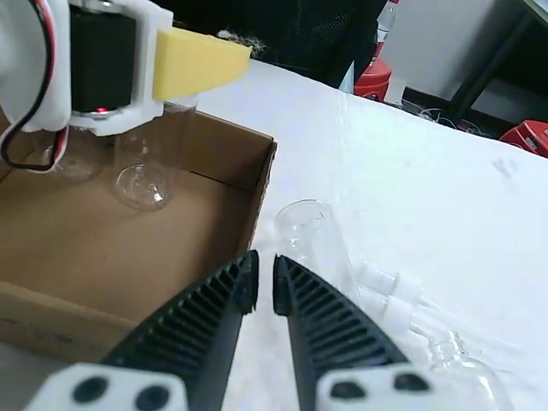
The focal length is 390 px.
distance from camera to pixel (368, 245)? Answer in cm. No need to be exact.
approx. 29 centimetres

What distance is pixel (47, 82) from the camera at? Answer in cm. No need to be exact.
approx. 11 centimetres

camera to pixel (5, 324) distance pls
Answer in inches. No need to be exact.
approx. 6 inches

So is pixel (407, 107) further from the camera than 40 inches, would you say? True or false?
true

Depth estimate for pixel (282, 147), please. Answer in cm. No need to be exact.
approx. 34 centimetres

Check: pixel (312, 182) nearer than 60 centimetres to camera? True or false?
true

